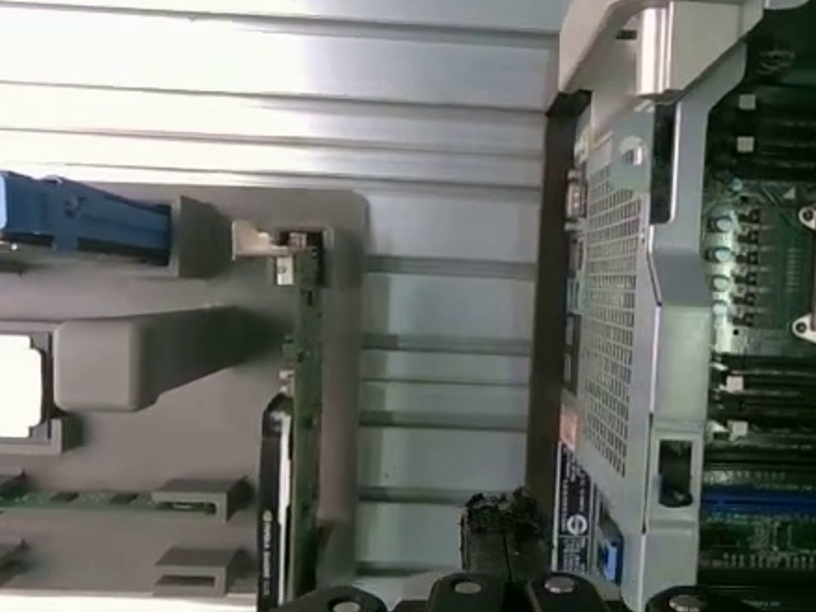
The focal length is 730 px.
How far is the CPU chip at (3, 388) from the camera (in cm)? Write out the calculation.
Real span: about 5.4 cm
Opposite edges: (2, 441), (5, 332)
Span in pixels = sqrt((5 - 2)^2 + (441 - 332)^2) = 109 px
Distance from the camera = focal length * real span / span in pixels = 730 * 5.4 / 109 = 36.2 cm
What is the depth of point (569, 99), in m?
0.335
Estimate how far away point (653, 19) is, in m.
0.217
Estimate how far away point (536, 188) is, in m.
0.378
